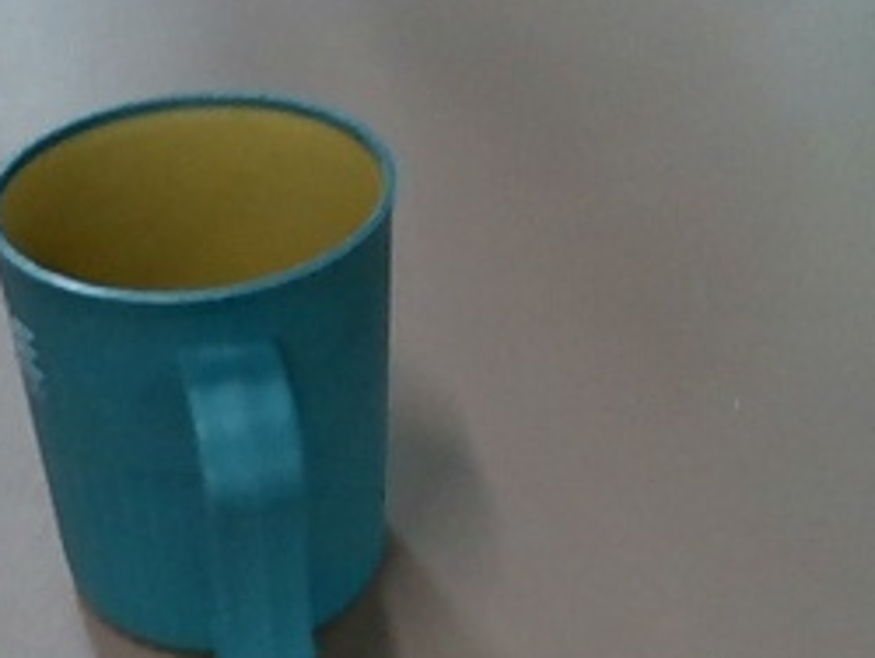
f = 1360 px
(1) Measuring distance in pixels from the image's bottom edge, which of the handle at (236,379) or the cup is closer?
Solution: the handle
(2) Which of the cup or the handle sits with a smaller gap to the image's lower border?
Solution: the handle
(3) Would someone who claims the cup lies right of the image centre be mistaken?
Solution: yes
